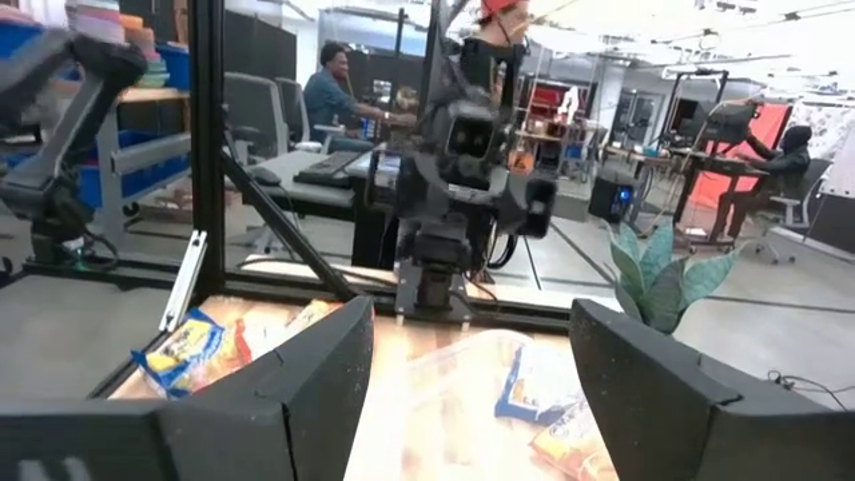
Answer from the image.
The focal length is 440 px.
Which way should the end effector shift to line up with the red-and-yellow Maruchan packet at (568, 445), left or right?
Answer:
Right
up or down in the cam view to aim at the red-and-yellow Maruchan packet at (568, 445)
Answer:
Down
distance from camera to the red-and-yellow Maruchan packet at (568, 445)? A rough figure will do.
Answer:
18 inches
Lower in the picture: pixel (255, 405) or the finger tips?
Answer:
Pixel (255, 405)
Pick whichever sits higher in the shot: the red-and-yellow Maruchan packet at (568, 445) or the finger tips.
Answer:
The finger tips
